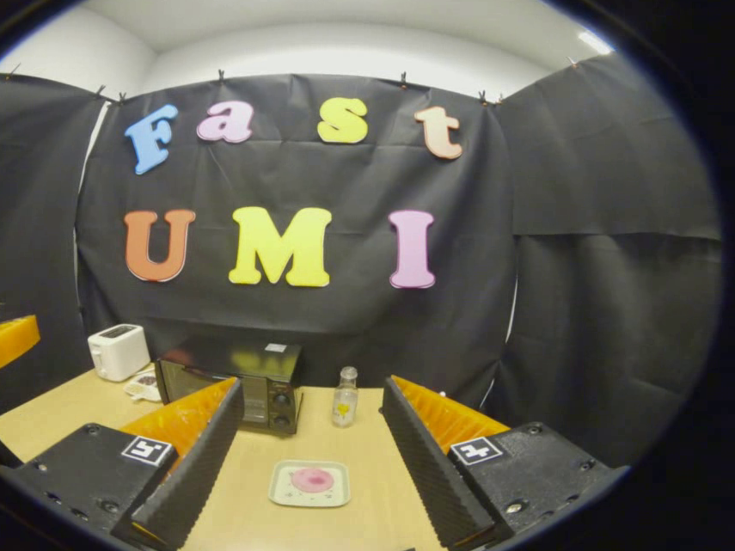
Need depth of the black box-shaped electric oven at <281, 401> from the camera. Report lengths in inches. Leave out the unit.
20.6
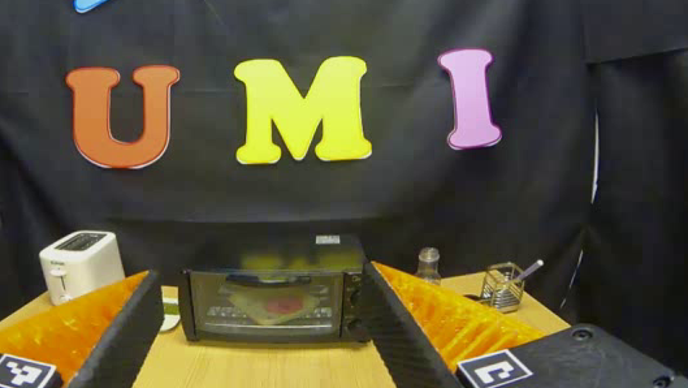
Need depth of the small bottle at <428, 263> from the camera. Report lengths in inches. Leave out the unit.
32.1
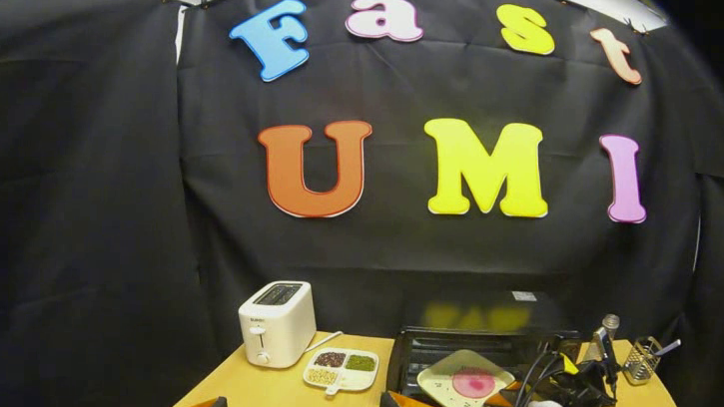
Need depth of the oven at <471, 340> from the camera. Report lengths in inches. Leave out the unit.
18.2
